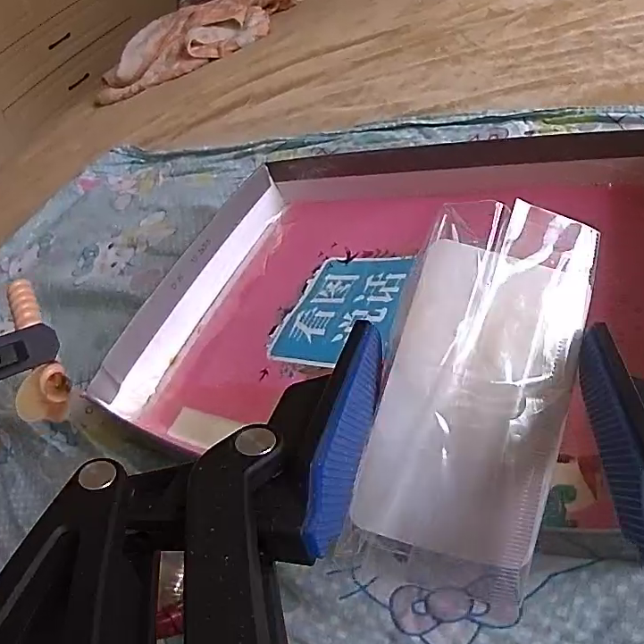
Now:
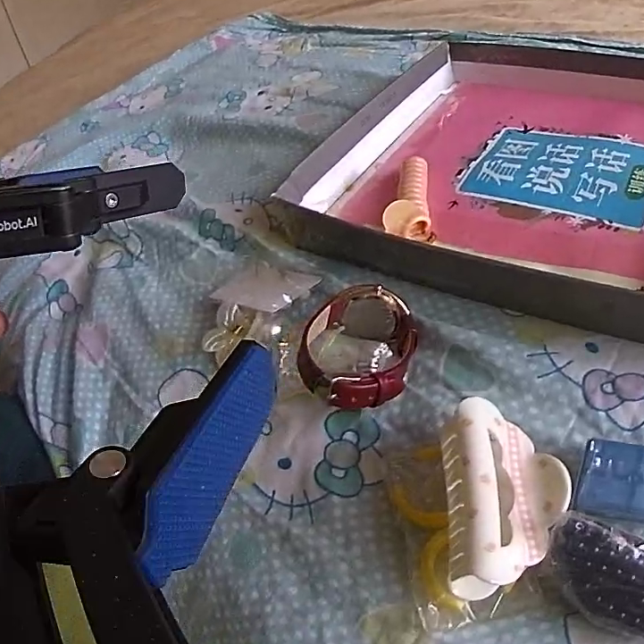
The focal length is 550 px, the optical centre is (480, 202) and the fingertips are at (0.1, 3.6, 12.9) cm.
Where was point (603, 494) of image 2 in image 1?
out of view
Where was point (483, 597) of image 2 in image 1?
out of view
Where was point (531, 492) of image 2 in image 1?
out of view
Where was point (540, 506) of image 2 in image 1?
out of view
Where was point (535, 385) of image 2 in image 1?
[339, 606]
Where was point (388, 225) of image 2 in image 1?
[196, 412]
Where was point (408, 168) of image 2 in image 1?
[227, 329]
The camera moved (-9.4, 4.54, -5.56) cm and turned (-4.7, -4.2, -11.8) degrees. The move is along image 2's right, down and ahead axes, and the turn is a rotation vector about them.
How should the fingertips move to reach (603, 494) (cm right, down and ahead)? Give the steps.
Same point in image 1: out of view, so can't triangulate
Depth by eye ≈ 17.9 cm
Right of the camera ≈ 4.6 cm
Down from the camera ≈ 10.8 cm
From the fingertips = (right, down, depth) − fingertips = (4.6, 10.8, 17.9) − (0.1, 3.6, 12.9) = (4.5, 7.2, 5.0) cm
Would closing now pinch that exact spot? no
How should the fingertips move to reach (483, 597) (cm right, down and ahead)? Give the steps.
Same point in image 1: out of view, so can't triangulate
Depth by eye ≈ 15.8 cm
Right of the camera ≈ 0.1 cm
Down from the camera ≈ 14.0 cm
From the fingertips = (right, down, depth) − fingertips = (0.1, 14.0, 15.8) − (0.1, 3.6, 12.9) = (0.0, 10.4, 2.9) cm
Would closing now pinch that exact spot? no
